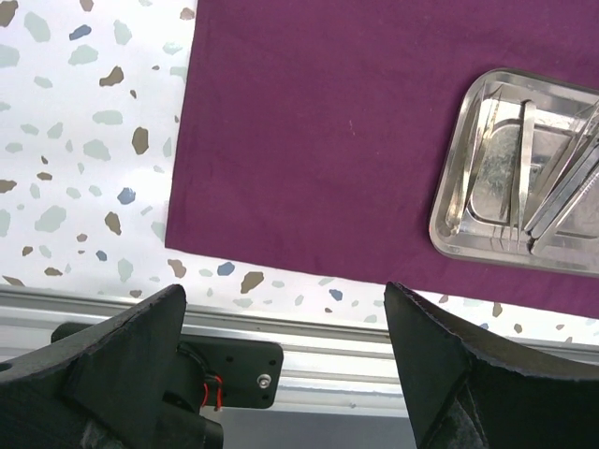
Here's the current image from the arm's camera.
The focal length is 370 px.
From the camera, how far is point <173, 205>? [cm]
29.3 cm
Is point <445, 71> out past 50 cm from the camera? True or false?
False
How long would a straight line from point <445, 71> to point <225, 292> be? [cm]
26.3 cm
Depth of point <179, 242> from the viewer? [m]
0.302 m
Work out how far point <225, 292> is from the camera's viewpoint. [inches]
12.8 in
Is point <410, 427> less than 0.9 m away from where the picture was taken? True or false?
True
